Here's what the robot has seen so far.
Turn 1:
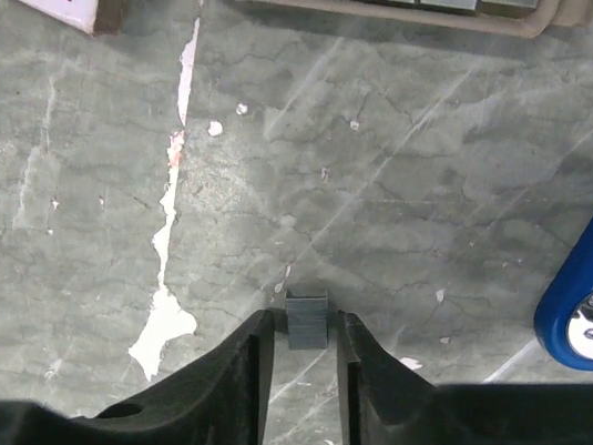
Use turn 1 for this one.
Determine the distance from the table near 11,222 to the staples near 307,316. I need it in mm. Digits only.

91

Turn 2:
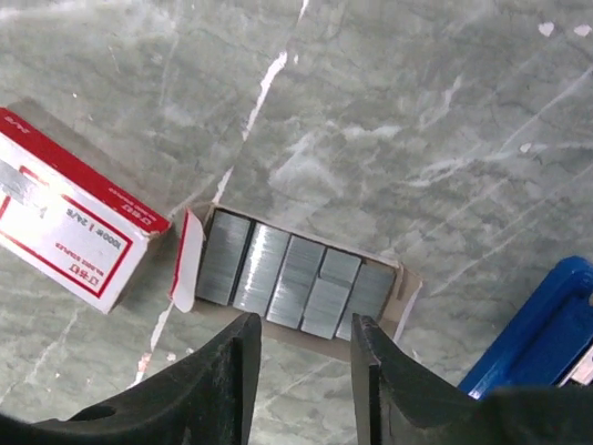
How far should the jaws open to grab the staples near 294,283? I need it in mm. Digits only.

13

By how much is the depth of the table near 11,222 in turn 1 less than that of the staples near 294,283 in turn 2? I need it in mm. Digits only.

35

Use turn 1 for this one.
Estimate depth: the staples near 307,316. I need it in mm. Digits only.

151

